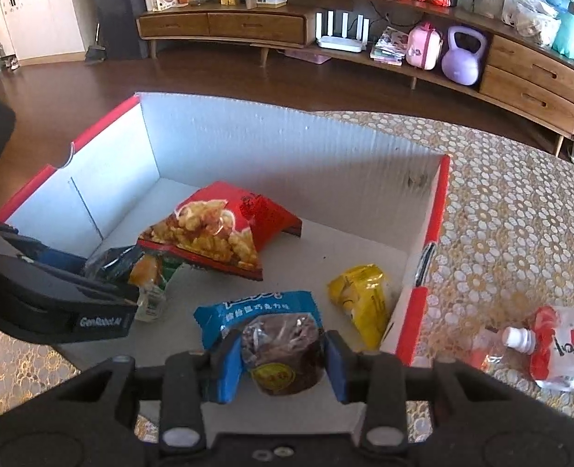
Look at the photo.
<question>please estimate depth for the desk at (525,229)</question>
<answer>Estimated at 0.312 m.</answer>
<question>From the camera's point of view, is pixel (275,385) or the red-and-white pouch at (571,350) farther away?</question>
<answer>The more distant is the red-and-white pouch at (571,350).</answer>
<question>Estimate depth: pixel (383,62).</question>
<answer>Its depth is about 1.398 m.</answer>
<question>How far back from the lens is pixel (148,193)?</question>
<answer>Depth: 0.347 m.</answer>
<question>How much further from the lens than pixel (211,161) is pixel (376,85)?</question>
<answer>Pixel (376,85) is 1.247 m farther back.</answer>
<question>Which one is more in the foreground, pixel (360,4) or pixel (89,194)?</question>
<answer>Closer: pixel (89,194)</answer>
